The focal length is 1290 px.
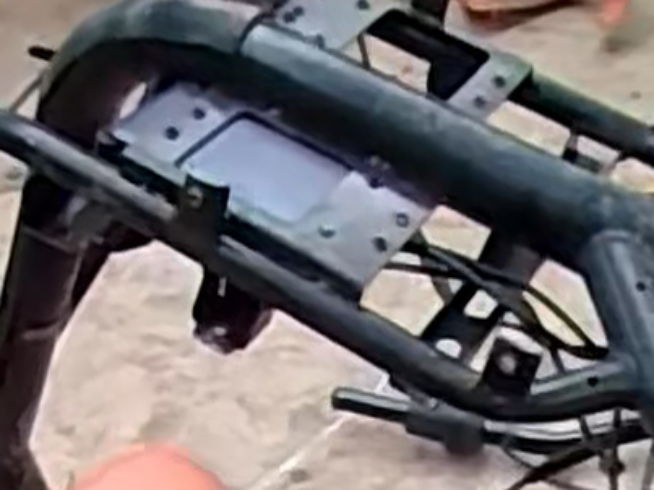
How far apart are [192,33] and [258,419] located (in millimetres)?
618

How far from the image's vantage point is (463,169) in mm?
550

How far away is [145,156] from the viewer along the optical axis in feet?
1.78

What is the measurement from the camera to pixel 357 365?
3.753 ft

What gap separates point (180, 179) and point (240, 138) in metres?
0.04

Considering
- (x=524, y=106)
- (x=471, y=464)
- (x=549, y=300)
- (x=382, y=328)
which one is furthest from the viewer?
(x=471, y=464)

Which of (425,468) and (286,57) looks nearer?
(286,57)

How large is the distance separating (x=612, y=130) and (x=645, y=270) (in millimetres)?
112

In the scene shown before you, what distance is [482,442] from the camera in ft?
3.55

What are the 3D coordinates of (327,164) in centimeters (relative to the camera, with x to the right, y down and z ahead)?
(0.0, -3.5, 55.8)

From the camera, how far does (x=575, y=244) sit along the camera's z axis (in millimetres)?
551

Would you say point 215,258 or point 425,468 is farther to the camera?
point 425,468

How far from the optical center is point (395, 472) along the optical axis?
1098 mm

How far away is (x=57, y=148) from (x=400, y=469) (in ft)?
2.07

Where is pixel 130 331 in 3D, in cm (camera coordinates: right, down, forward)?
(-18.7, 8.3, 123.6)

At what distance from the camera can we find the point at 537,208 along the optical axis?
1.802 feet

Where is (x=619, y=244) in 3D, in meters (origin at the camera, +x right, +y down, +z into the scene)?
(0.120, 0.000, 0.527)

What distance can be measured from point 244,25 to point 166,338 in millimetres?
676

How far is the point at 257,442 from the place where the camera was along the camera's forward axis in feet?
3.72

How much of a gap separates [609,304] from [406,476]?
588 millimetres

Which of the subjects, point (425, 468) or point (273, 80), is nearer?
point (273, 80)

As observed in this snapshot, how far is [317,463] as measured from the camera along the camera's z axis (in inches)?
43.69

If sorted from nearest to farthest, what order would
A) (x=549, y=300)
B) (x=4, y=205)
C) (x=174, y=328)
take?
(x=549, y=300) → (x=174, y=328) → (x=4, y=205)
